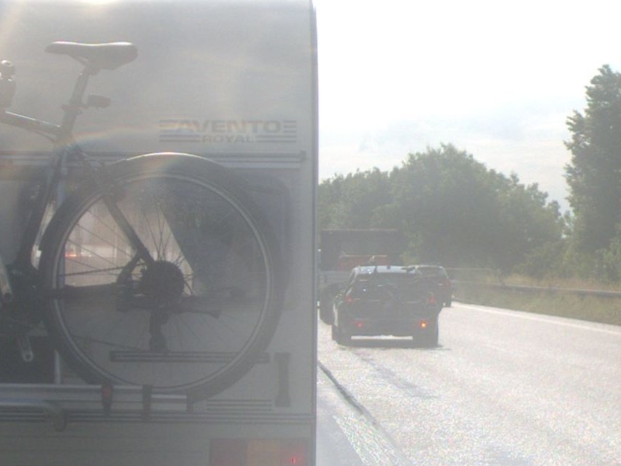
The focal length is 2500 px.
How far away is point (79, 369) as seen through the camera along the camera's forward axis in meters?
7.16

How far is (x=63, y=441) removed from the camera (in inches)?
287

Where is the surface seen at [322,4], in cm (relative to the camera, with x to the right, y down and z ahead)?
(4, -70, 777)

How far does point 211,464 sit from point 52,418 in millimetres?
617

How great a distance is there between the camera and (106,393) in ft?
22.9

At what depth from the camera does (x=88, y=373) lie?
6684 millimetres

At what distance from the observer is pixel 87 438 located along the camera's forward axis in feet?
23.9

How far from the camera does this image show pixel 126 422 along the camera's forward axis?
7.03 meters

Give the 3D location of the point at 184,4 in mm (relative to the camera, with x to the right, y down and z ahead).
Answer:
(-429, -769, 8493)

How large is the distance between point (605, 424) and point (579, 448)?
2.95 m

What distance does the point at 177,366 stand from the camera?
720 cm

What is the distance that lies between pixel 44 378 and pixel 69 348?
0.38ft

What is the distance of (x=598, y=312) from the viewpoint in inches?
2760

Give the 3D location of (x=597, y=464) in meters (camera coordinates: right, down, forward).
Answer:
(2.14, 1.72, 18.71)

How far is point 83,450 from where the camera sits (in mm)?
7288
